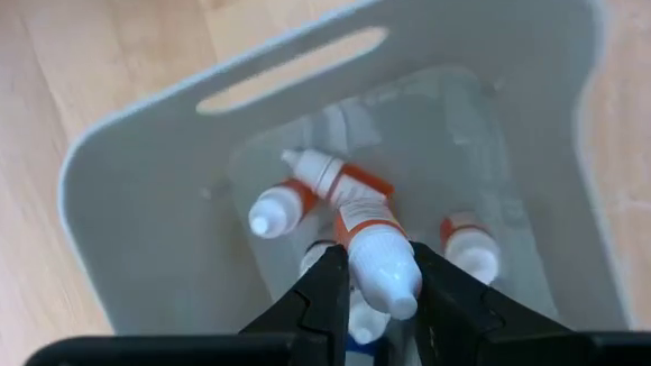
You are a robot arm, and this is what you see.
**Question:** Judging by depth only, is the spot at (x=42, y=125) nearer to the viewer than the food coloring bottle at (x=377, y=254)? Yes or no?
**Answer:** No.

**Question:** Say the depth of the spot at (x=139, y=207). A rough figure will do.
**Answer:** 13 centimetres.

**Question:** Along the viewing direction, how far away is the spot at (x=466, y=120)? A rough figure will do.
**Answer:** 15 centimetres.

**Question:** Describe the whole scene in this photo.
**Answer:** A robot's black gripper is holding a small white-capped bottle with an orange and white label above a grey plastic bin. Several similar small bottles lie in the bin below it. The bin rests on a light wood-look surface.

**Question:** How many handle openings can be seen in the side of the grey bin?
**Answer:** One handle opening can be seen.

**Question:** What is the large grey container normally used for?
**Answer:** It is normally used for holding, storing or carrying items.

